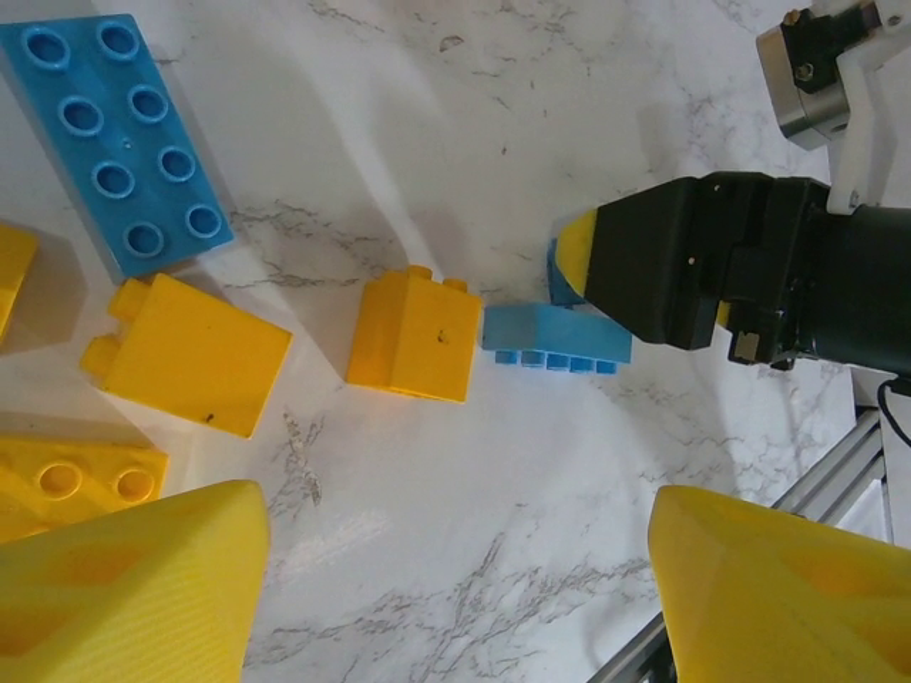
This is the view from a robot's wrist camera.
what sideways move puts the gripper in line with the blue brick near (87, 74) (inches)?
Left: 3.7 inches.
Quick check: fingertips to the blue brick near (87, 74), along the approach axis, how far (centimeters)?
About 8.2 centimeters.
